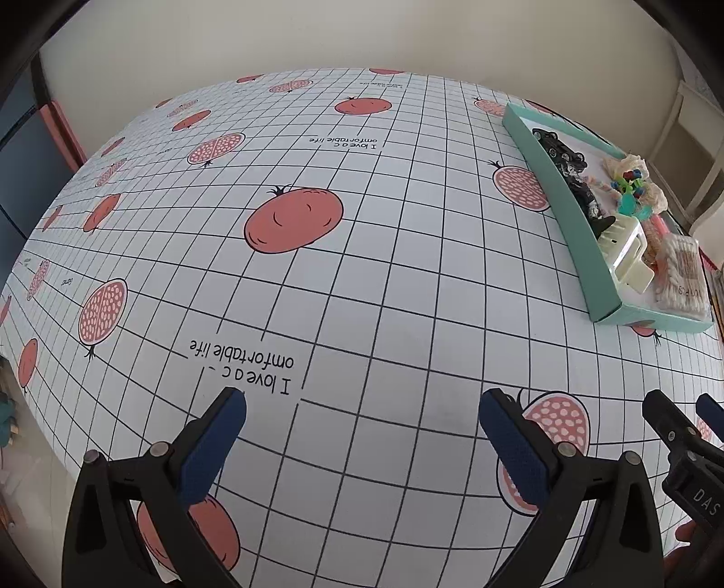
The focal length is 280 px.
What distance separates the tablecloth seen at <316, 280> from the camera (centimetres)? 15.7cm
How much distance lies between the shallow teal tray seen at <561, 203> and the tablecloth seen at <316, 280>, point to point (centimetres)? 20.1cm
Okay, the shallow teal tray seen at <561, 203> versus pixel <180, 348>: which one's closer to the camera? pixel <180, 348>
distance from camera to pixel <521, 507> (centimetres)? 9.6cm
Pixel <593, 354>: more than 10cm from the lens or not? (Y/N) Y
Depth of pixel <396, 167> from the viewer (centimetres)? 20.7cm
